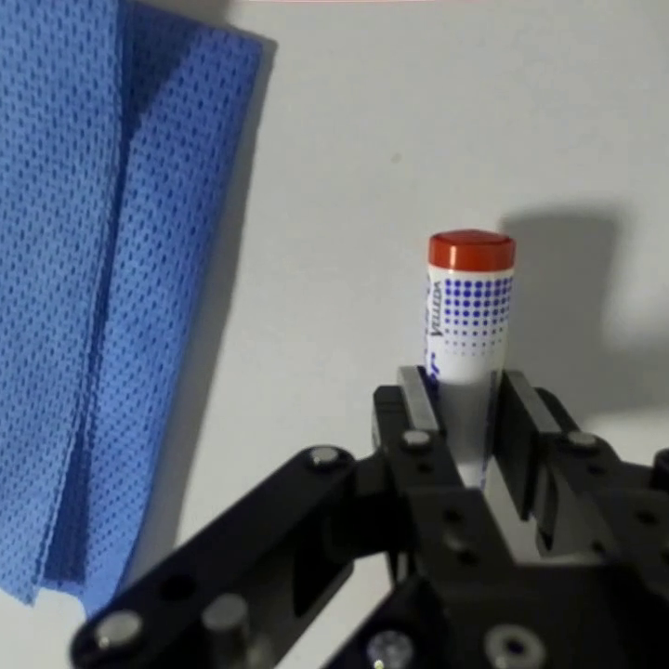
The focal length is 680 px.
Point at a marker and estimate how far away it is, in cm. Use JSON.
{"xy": [471, 254], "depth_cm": 14.9}
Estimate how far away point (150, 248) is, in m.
0.185
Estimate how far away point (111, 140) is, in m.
0.175
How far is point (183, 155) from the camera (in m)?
0.177
